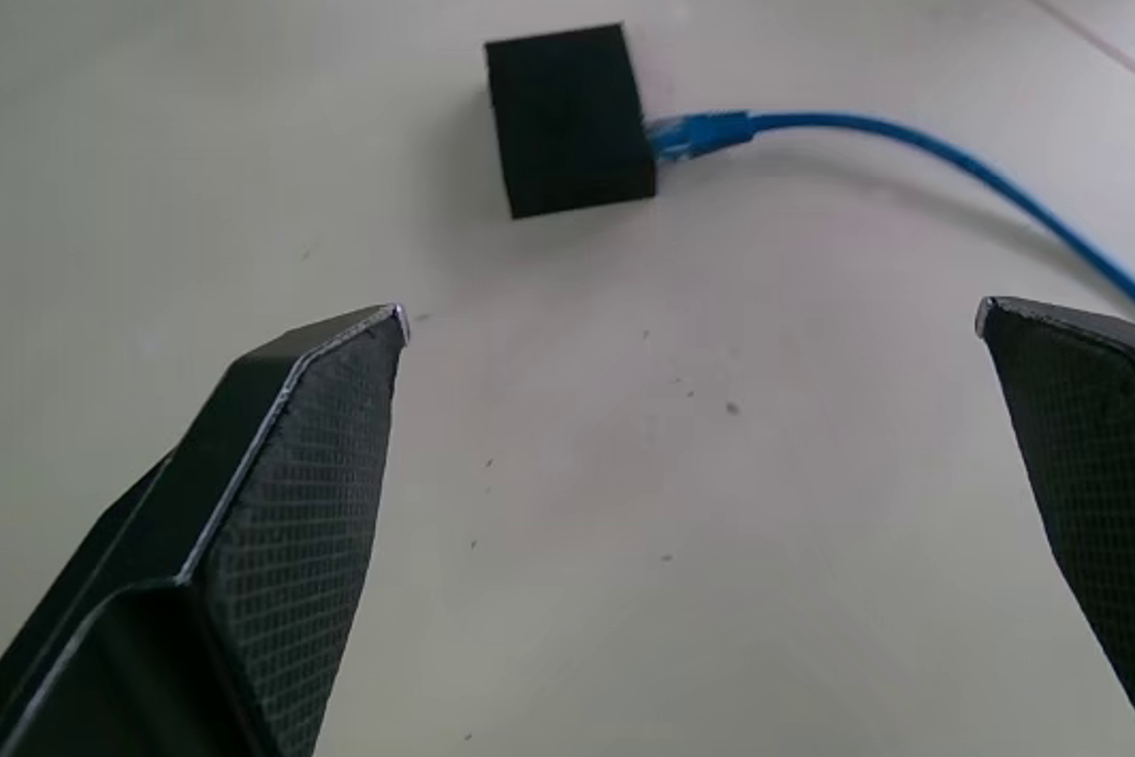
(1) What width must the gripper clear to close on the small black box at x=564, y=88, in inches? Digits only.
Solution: 1.7
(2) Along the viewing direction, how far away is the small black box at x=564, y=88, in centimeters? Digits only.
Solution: 25.0
